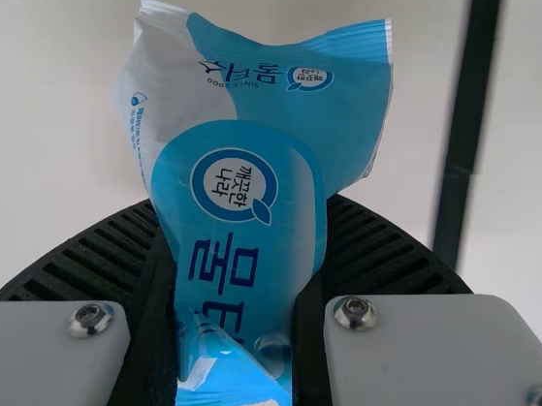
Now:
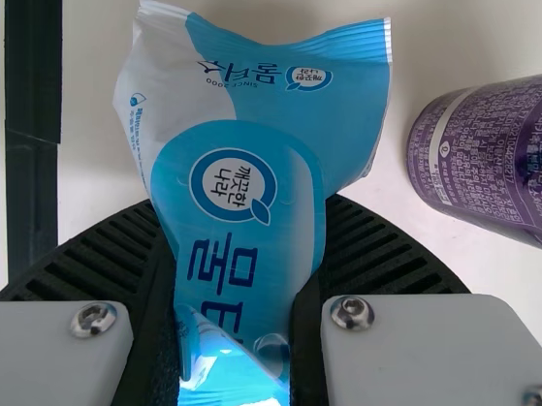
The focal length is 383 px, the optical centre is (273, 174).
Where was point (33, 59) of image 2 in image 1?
[467, 116]
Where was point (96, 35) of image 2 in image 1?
[513, 99]
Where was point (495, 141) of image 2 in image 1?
out of view
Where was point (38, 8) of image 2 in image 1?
[476, 79]
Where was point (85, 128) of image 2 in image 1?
[496, 167]
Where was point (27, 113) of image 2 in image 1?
[457, 155]
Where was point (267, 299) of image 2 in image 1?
moved
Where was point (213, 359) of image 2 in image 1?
moved
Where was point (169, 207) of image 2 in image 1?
moved
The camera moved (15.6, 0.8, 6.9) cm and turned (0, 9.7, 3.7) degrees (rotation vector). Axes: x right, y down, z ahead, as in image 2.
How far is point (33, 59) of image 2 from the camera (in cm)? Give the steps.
Same point in image 1: (467, 116)
Lens distortion: small
With the camera's turn undone = (467, 116) rotated by (0, -9.7, -3.7) degrees = (388, 110)
Disparity in x = 388 - 33 = 355 px
Pixels from centre = 388 - 273 = 115 px
Depth = (focal length * move right - pixels from centre * move ahead) / disparity = (383 * 15.6 - 115 * 6.9) / 355 = (5974.8 - 793.5) / 355 = 5181.3 / 355 = 14.6 cm
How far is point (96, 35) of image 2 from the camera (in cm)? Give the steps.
Same point in image 1: (513, 99)
Lens distortion: small
With the camera's turn undone = (513, 99) rotated by (0, -9.7, -3.7) degrees = (426, 93)
Disparity in x = 426 - 96 = 330 px
Pixels from centre = 426 - 273 = 153 px
Depth = (focal length * move right - pixels from centre * move ahead) / disparity = (383 * 15.6 - 153 * 6.9) / 330 = (5974.8 - 1055.7) / 330 = 4919.1 / 330 = 14.9 cm
